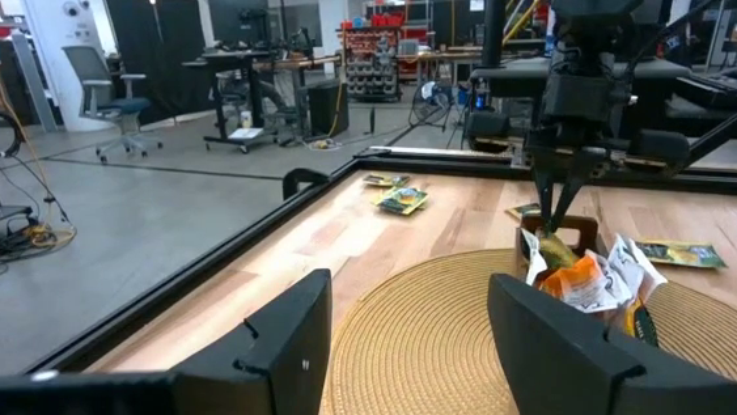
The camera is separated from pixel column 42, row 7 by 3.77 metres.
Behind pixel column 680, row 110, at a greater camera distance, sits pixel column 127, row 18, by 2.94 metres.
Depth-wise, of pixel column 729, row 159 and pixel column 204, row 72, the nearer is pixel column 729, row 159.
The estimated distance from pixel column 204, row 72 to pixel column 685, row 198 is 4.58 metres.
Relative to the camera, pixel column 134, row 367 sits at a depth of 0.34 metres.
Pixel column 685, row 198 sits 0.59 metres from the camera.
